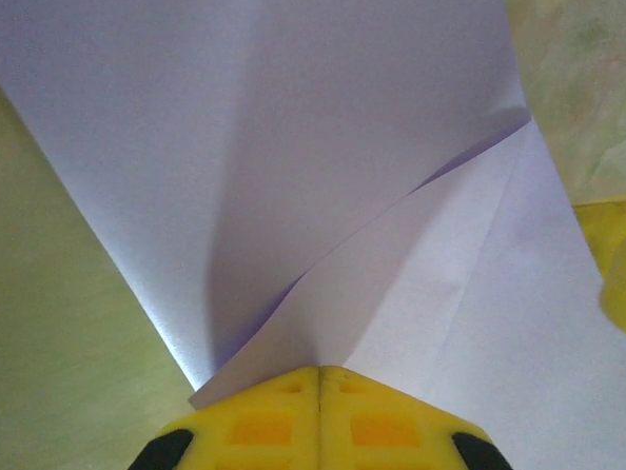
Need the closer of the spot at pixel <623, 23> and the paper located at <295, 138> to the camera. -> The paper located at <295, 138> is closer.
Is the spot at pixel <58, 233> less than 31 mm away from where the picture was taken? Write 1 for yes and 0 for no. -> 0
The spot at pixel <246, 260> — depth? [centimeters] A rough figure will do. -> Maybe 8 cm.
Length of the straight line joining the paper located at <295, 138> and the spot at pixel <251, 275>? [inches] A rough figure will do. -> About 1 in, straight-line.
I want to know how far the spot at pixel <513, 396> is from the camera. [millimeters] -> Approximately 146 mm.
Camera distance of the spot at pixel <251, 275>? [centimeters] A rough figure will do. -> Maybe 8 cm.
